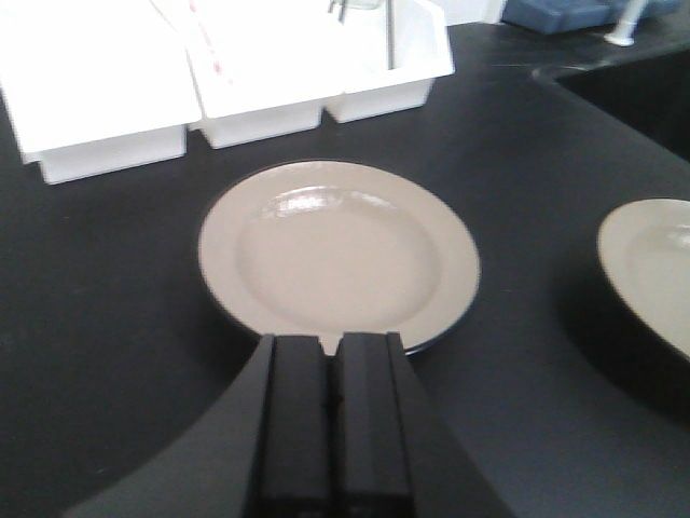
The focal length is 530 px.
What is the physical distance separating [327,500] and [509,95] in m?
0.79

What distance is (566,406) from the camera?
395mm

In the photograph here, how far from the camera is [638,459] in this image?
1.208 feet

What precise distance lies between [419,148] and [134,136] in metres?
0.33

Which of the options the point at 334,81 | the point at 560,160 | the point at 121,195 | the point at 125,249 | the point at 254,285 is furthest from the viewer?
the point at 560,160

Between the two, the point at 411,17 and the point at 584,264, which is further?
the point at 411,17

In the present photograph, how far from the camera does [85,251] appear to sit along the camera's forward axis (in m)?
0.47

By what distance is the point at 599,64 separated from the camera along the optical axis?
0.88 metres

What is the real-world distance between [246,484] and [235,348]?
0.35m

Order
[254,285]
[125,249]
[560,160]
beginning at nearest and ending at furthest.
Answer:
1. [254,285]
2. [125,249]
3. [560,160]

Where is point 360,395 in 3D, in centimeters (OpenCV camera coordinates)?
(0.5, 3.0, 10.0)

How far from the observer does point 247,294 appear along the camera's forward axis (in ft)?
1.25

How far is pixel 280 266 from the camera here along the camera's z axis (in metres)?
0.42

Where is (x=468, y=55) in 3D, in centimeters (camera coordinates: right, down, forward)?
(22.6, -29.8, 88.6)

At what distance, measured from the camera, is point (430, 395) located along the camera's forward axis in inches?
15.47

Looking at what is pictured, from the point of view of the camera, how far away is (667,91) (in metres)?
1.01

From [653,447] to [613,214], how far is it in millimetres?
210

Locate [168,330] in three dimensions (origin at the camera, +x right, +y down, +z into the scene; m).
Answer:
(-0.127, 0.074, 0.417)

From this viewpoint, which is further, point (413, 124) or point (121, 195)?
point (413, 124)

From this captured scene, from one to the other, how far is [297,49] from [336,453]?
1.945 feet

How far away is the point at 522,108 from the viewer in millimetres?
758

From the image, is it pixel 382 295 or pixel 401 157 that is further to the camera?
pixel 401 157

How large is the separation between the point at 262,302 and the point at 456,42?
704 millimetres
